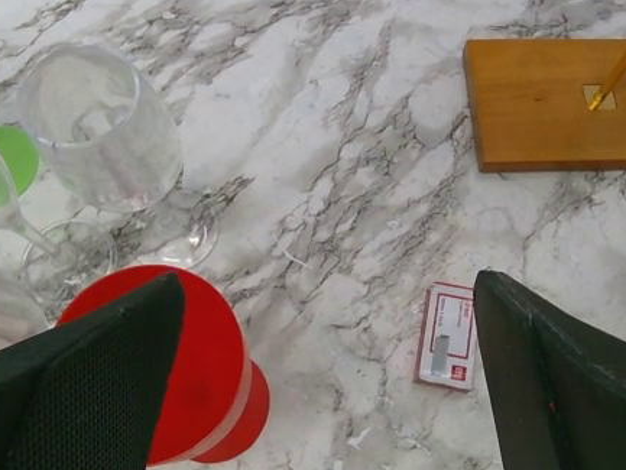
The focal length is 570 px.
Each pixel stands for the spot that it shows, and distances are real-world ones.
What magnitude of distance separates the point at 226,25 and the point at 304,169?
0.535 ft

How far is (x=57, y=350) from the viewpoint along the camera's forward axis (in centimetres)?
9.4

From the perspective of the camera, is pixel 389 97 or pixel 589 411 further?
pixel 389 97

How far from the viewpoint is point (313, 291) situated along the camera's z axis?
41.7cm

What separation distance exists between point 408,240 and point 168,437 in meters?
0.250

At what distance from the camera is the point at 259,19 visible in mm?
509

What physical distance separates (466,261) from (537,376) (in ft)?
1.084

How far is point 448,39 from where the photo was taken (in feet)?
1.626

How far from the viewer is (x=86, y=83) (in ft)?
0.941

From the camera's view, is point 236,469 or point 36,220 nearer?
point 236,469

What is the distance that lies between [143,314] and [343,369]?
29.0 centimetres

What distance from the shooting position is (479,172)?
447 mm

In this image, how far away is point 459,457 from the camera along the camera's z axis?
1.224ft

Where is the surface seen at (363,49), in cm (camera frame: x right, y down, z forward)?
(4.5, -16.4, 49.4)

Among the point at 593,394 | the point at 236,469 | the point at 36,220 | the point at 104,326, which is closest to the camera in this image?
the point at 593,394

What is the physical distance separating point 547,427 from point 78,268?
39.6 centimetres

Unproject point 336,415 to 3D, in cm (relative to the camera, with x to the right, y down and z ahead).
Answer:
(1.6, 12.1, 38.6)

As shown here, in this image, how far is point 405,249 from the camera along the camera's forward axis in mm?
426

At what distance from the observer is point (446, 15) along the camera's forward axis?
506mm

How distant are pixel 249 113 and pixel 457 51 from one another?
0.631ft

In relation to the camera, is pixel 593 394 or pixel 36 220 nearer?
pixel 593 394

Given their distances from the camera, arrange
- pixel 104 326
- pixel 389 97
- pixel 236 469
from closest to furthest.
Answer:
pixel 104 326 → pixel 236 469 → pixel 389 97

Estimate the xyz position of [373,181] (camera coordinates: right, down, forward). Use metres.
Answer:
(0.049, -0.043, 0.448)
